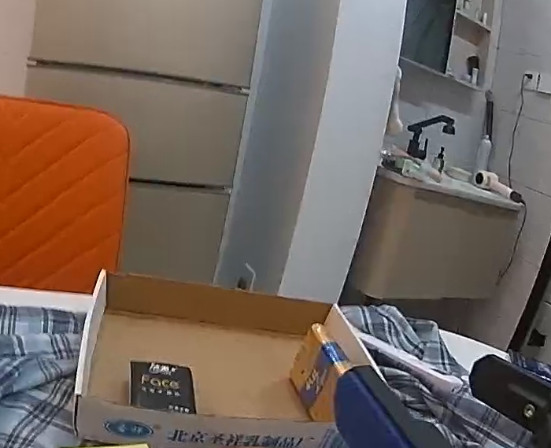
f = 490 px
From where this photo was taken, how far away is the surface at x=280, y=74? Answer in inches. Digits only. 61.6
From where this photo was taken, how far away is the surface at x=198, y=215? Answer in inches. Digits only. 47.0
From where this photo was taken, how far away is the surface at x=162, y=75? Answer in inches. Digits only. 41.1
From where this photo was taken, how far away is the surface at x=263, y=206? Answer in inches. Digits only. 63.7
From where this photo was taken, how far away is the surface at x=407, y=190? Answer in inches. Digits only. 60.3
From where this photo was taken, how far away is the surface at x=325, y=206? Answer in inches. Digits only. 56.7
